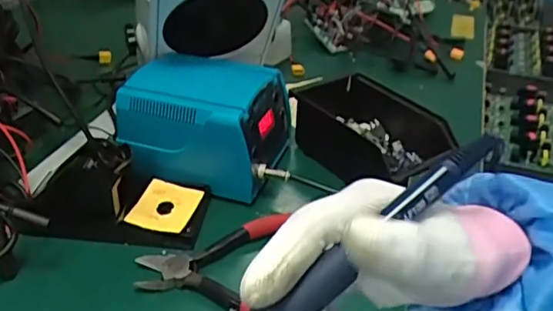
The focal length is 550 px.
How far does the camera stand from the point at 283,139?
618 millimetres

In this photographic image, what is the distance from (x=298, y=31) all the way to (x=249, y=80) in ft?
1.403

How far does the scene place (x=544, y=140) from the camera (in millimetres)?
1077

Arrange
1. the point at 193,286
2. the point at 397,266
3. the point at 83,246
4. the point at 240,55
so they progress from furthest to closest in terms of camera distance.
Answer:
the point at 240,55, the point at 83,246, the point at 193,286, the point at 397,266

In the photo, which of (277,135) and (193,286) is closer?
(193,286)

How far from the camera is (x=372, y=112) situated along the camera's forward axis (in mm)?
656

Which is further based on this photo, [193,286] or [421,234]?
[193,286]

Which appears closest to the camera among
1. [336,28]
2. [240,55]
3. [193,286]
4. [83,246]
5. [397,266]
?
[397,266]

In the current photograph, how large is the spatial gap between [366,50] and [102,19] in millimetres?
613

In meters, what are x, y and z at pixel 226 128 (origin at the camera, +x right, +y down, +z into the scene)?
(-0.045, -0.025, 0.494)

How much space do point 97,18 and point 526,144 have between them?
0.910 m

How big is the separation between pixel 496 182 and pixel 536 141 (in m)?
0.861

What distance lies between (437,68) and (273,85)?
1.250ft

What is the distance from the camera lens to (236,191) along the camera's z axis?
531mm

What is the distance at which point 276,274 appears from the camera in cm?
21.6

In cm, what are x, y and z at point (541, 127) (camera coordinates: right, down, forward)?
(53.2, -5.7, 110.7)

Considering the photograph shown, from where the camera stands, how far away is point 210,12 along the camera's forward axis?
1.916 ft

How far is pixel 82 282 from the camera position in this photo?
43.9 centimetres

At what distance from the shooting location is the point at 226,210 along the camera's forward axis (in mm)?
538

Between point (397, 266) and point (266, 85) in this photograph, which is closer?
point (397, 266)

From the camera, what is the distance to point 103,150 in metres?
0.484

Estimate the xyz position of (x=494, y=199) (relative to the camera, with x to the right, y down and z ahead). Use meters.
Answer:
(0.115, 0.023, 0.290)

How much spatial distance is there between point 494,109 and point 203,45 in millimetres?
875
